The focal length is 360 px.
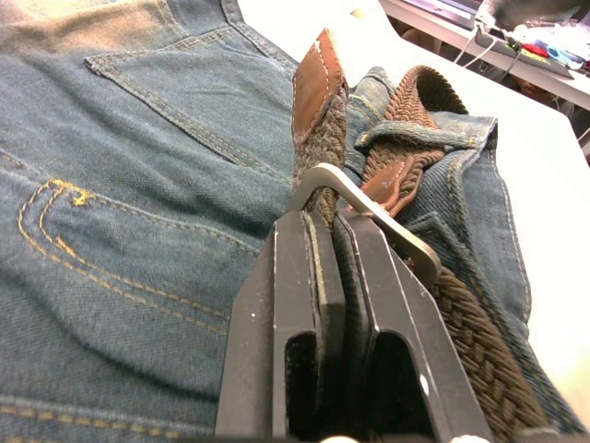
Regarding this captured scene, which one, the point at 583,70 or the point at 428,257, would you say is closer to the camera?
the point at 428,257

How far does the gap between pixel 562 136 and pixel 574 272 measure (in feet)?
0.956

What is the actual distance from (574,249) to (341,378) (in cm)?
30.3

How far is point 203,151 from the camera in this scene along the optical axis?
7.59 inches

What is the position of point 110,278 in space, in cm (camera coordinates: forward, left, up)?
(11.5, 5.8, -1.9)

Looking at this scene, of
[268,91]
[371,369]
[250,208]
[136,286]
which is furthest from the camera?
[268,91]

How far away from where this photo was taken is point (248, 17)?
36.7 cm

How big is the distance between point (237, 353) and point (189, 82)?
8.80 inches

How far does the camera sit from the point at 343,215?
0.270 feet

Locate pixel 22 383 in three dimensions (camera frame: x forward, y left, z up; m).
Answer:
(0.092, 0.069, -0.042)

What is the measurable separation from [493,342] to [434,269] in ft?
0.065

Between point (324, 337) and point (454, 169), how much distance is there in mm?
101

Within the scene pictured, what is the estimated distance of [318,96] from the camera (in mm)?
117

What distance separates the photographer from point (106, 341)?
10.3 centimetres

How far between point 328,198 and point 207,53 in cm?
23.5

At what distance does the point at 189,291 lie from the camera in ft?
0.398

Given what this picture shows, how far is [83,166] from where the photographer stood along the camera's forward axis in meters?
0.148

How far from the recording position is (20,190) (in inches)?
5.03

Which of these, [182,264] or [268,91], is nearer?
[182,264]

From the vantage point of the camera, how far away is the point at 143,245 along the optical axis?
5.04 inches

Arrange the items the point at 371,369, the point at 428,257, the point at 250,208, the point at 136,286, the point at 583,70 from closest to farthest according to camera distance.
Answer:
the point at 371,369, the point at 428,257, the point at 136,286, the point at 250,208, the point at 583,70

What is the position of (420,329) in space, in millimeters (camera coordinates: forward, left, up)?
(58, -20, -17)

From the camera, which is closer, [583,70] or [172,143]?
[172,143]
